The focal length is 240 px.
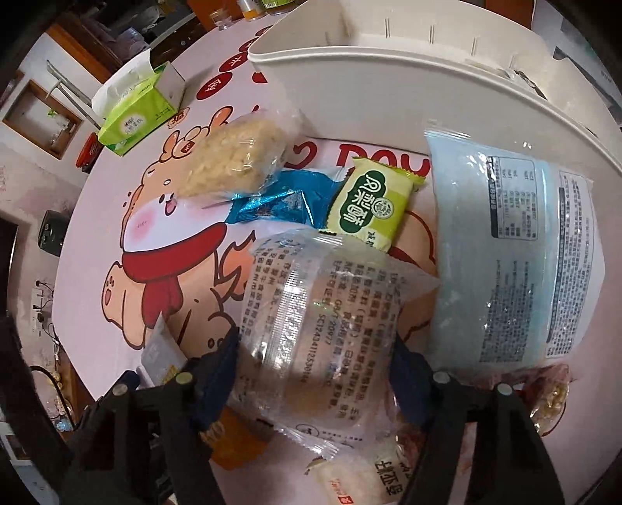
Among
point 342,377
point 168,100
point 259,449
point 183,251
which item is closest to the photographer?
point 342,377

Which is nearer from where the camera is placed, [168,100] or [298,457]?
[298,457]

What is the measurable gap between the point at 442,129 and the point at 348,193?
0.075 m

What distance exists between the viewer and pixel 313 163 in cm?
16.7

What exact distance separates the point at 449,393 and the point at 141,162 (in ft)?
1.216

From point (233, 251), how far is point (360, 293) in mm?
106

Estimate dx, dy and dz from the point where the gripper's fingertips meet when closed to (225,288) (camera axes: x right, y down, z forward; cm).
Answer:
(-6.2, -2.2, 3.2)

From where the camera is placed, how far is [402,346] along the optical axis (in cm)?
9.5

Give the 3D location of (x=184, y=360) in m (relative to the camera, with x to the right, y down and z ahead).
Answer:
(-0.089, 0.065, 0.140)

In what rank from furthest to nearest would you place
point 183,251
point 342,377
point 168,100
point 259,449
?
point 168,100 > point 183,251 > point 259,449 > point 342,377

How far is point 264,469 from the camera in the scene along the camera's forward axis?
0.125m

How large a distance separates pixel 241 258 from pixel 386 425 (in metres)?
0.147

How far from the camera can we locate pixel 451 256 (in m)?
0.105

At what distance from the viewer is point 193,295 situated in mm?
167

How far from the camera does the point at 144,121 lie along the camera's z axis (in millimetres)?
221

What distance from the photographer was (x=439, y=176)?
10.5 cm

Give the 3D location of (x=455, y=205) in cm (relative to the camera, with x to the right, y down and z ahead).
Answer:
(7.3, -3.2, 10.3)

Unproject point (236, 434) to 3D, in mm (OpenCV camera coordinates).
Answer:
(-48, 107, 119)

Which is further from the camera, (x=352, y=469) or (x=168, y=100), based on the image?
(x=168, y=100)

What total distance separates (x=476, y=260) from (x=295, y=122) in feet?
0.482

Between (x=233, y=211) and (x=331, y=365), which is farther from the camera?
(x=233, y=211)

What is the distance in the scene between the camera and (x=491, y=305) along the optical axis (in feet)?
0.311

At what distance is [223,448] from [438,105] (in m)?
0.246

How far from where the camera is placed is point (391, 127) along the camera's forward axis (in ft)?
0.427

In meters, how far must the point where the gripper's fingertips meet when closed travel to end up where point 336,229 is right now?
0.059

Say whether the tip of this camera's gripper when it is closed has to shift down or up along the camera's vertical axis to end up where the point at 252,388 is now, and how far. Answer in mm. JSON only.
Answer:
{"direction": "down", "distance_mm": 19}

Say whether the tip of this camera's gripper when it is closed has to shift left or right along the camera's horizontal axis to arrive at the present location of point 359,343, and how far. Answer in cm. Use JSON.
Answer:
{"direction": "right", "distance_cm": 1.8}
